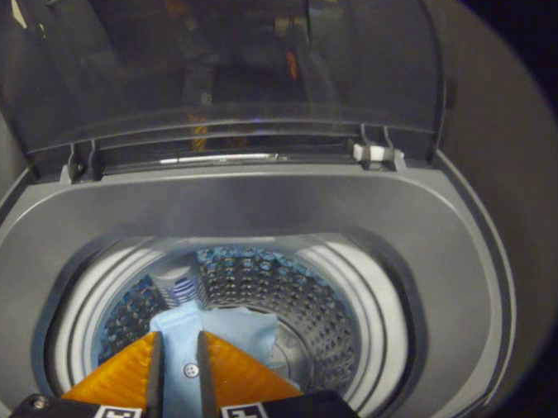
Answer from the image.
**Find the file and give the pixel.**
Not found.

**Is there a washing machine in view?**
Yes.

